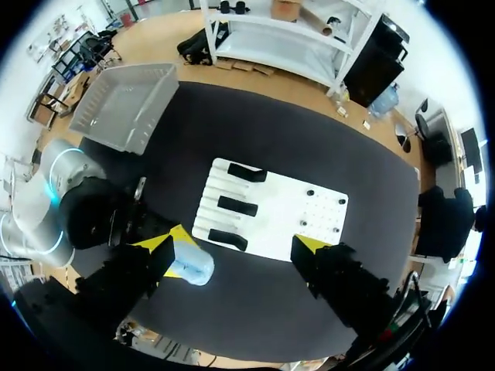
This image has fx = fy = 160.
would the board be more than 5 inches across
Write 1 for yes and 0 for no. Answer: 1
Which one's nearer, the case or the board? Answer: the case
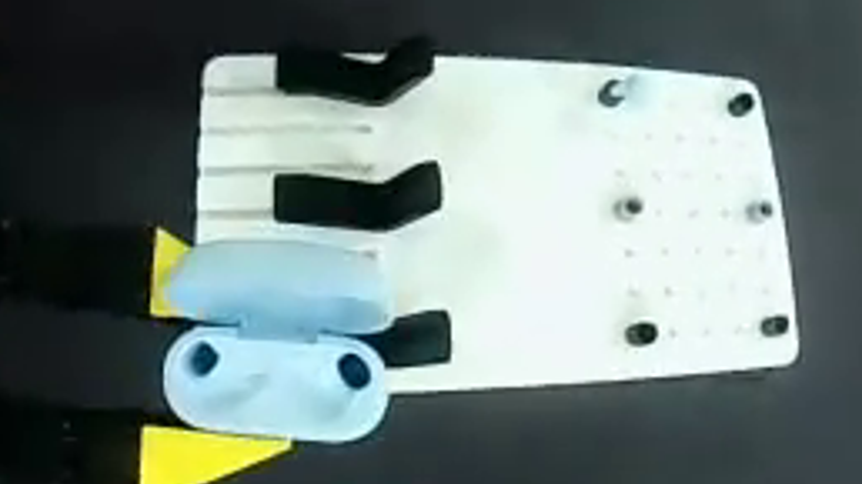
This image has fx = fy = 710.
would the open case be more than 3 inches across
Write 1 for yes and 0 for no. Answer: 0
